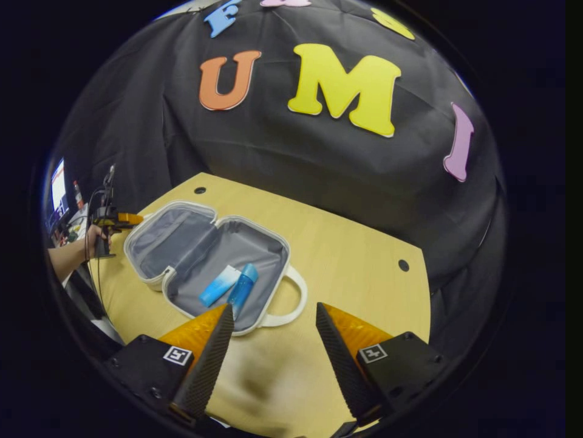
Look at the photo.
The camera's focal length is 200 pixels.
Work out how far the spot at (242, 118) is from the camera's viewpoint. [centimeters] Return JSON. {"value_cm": 67.1}
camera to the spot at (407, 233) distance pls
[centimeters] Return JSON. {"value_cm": 68.2}
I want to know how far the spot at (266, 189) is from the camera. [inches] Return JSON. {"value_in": 32.9}
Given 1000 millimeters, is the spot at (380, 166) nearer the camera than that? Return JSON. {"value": true}
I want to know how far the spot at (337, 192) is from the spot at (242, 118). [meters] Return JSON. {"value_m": 0.518}
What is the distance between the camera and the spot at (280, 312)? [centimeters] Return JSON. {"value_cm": 37.6}
